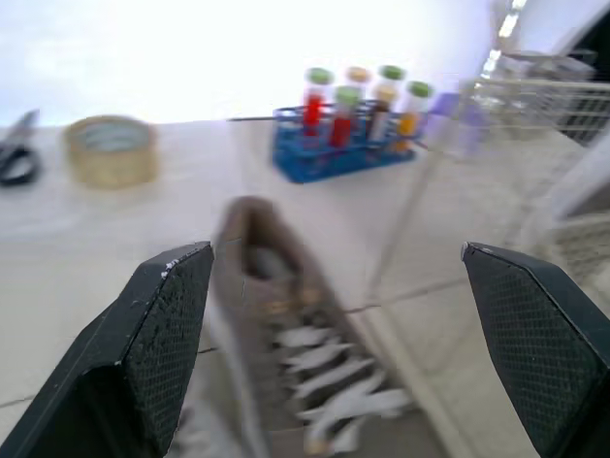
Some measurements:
In camera coordinates, the surface at [272, 382] has a depth of 22.9cm.
The vector from the surface at [272, 382] to the surface at [18, 146] has a length of 43.2cm.
Of the surface at [18, 146] and the surface at [599, 318], the more remote from the camera is the surface at [18, 146].
The straight-line distance between the surface at [551, 422] and the surface at [284, 229] is 24.2cm.
Between the surface at [193, 365] and the surface at [284, 229], the one lying at greater depth is the surface at [284, 229].
